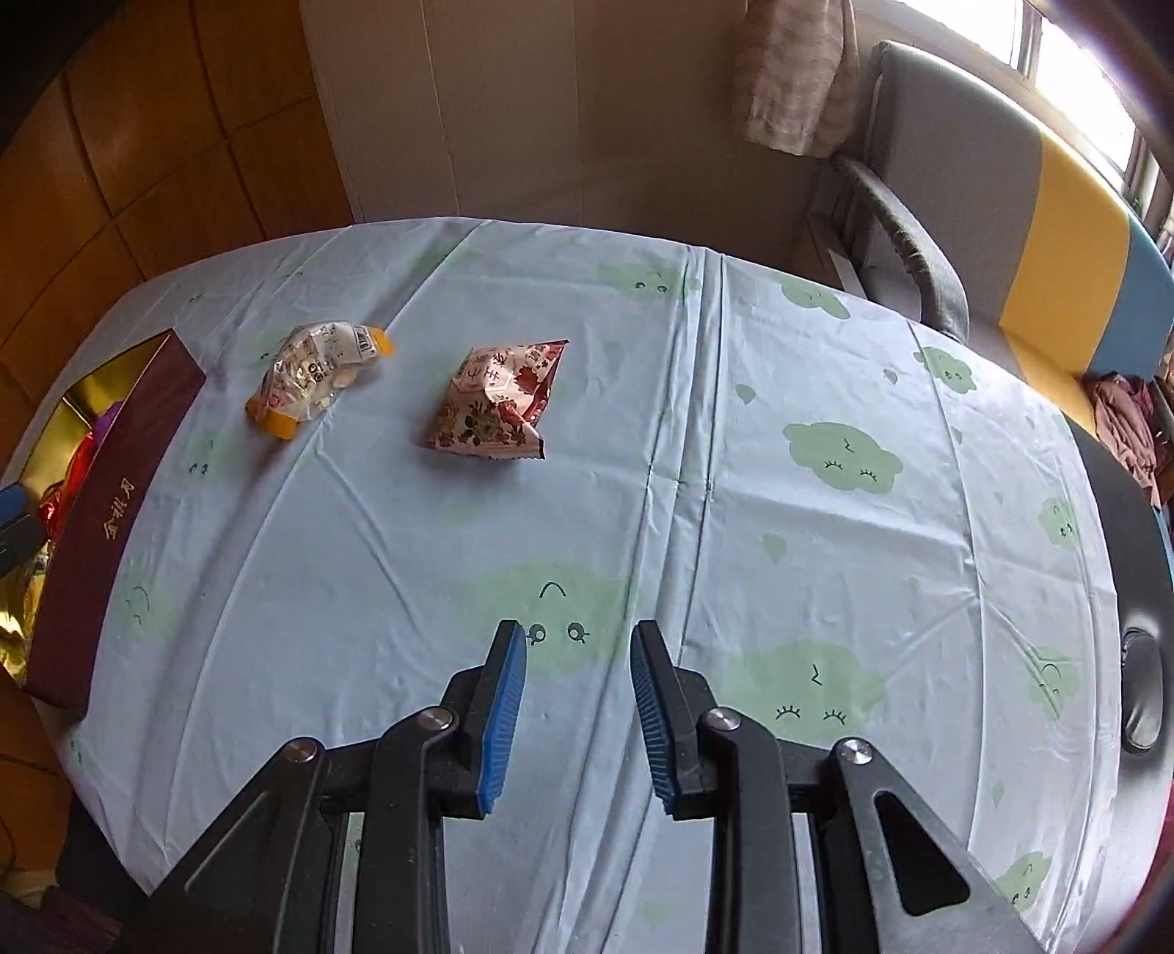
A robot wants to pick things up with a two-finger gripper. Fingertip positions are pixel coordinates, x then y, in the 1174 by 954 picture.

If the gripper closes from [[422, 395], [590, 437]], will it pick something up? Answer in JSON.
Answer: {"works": true}

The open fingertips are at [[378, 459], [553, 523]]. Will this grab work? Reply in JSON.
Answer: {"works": false, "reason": "misses"}

